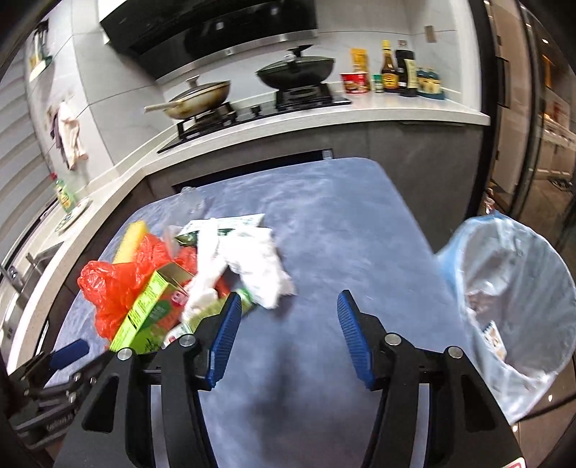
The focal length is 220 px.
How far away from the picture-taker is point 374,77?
0.767 m

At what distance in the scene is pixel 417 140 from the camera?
1.978 ft

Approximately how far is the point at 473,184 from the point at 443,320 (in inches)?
34.86

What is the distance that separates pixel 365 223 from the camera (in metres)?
0.288

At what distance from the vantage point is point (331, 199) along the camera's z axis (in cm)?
34.4

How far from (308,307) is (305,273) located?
0.045 meters

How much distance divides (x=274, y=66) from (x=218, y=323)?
85.2 cm

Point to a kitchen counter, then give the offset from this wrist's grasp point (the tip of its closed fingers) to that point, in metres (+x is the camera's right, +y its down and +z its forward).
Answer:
(395, 112), offset (0.321, -0.432, 0.409)

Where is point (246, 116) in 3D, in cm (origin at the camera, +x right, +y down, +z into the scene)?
(-16.3, -47.9, 74.4)

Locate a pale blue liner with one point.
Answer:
(514,287)

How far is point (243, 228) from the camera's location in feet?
0.835

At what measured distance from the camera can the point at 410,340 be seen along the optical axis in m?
0.164

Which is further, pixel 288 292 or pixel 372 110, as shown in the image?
pixel 372 110

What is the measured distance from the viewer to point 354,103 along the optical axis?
0.630m

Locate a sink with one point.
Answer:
(21, 284)

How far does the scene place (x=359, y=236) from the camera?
272 mm

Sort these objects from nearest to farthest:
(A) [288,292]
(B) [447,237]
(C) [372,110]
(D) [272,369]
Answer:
(D) [272,369], (A) [288,292], (C) [372,110], (B) [447,237]

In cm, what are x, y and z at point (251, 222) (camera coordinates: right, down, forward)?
(-4.5, -2.4, 26.2)

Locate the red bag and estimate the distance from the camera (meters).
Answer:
[118,284], 0.174 meters

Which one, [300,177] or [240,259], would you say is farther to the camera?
[300,177]

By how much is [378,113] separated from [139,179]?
2.715ft
